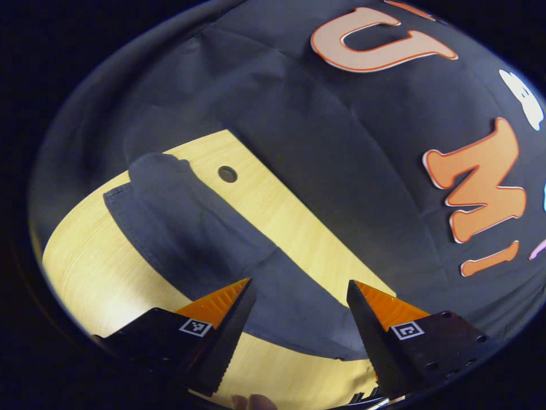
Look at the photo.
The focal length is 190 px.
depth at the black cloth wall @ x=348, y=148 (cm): 41.3
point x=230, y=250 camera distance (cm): 34.9
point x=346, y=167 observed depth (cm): 45.1
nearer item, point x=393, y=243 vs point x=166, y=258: point x=166, y=258
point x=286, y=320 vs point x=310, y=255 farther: point x=310, y=255
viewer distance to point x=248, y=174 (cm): 53.6
